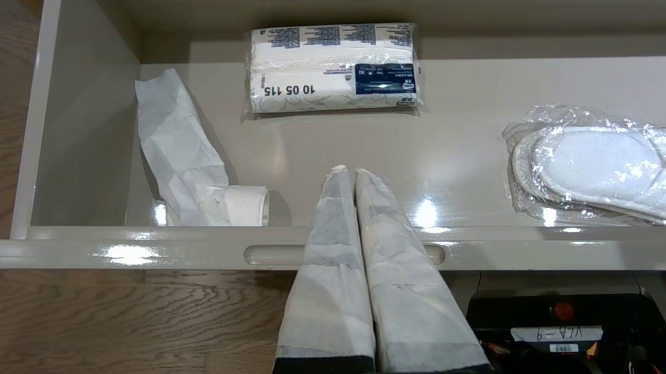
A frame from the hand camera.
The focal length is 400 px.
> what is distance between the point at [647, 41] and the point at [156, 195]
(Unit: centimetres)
63.0 cm
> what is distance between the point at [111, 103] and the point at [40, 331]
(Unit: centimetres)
65.7 cm
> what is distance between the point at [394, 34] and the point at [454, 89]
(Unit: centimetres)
9.9 cm
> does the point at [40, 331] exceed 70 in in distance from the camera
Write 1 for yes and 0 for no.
0
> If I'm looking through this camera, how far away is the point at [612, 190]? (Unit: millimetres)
444 mm
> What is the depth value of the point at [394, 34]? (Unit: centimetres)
47.7 cm
